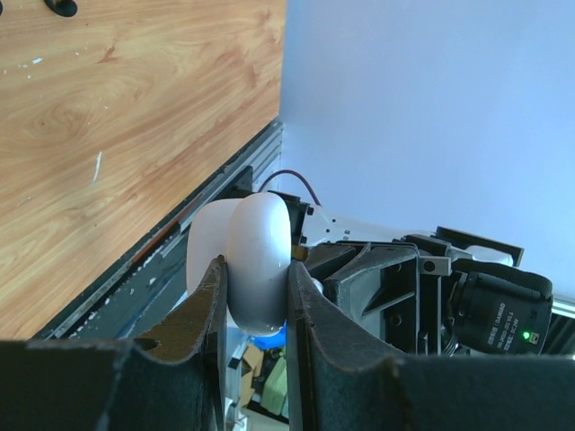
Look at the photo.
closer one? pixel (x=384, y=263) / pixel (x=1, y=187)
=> That's pixel (x=384, y=263).
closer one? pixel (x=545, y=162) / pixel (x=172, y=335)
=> That's pixel (x=172, y=335).
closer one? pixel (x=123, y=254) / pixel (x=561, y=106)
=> That's pixel (x=123, y=254).
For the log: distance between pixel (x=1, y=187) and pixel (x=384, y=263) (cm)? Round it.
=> Estimated: 26cm.
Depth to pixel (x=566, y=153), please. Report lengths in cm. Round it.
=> 77cm or so.
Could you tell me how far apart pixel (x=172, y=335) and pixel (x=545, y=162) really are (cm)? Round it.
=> Looks like 90cm.
